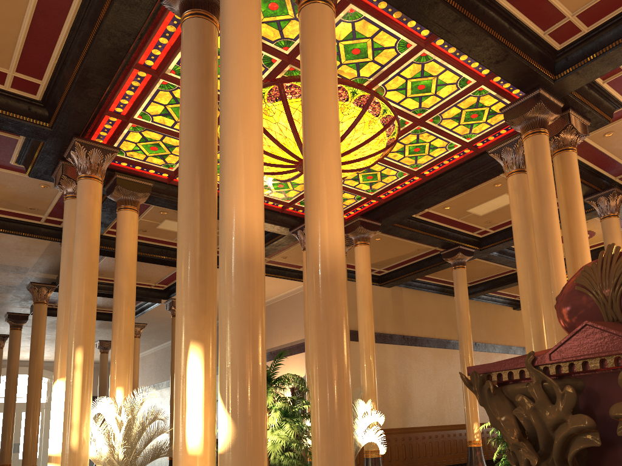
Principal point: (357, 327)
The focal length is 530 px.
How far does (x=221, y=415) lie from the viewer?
12.4 feet

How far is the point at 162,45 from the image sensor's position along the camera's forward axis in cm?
656

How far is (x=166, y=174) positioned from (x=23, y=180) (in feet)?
8.52

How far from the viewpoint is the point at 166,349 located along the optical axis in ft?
88.7

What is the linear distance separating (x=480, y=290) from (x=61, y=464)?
14.7 metres

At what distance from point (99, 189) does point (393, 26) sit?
494 centimetres

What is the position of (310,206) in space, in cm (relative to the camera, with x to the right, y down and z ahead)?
(-39, -106, 464)

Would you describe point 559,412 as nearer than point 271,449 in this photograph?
Yes

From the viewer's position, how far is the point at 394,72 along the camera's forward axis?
732cm

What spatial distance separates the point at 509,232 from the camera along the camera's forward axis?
44.4 ft

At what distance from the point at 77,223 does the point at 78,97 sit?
5.91 feet

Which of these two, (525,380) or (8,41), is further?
(8,41)

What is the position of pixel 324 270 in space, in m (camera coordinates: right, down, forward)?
(-0.25, -0.48, 4.48)

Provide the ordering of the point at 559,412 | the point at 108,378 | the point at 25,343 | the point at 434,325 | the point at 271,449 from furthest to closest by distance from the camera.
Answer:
the point at 108,378 > the point at 25,343 > the point at 434,325 > the point at 271,449 > the point at 559,412

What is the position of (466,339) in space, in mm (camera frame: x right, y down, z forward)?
(2912, 318, 13443)

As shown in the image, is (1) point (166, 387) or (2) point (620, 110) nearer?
(2) point (620, 110)

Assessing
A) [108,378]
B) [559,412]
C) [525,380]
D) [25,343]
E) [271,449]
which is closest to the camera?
[559,412]

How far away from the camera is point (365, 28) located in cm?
649

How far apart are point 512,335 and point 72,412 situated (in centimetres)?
1784

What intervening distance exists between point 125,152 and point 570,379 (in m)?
9.65

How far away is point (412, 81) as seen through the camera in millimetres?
7544

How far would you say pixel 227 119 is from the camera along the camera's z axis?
418 cm

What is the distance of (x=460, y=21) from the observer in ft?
20.0
